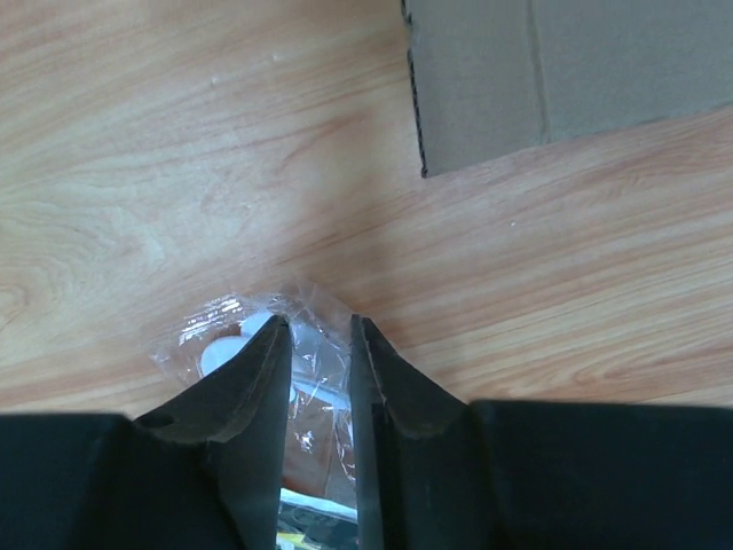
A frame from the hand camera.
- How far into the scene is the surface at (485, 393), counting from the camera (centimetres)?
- ~18.9 centimetres
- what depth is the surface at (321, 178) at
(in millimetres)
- ~152 millimetres
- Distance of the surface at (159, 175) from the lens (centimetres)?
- ~15.0 centimetres
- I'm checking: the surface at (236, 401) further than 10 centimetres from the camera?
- no
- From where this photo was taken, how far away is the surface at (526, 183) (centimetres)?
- ~15.4 centimetres
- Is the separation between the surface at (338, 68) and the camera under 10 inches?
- yes
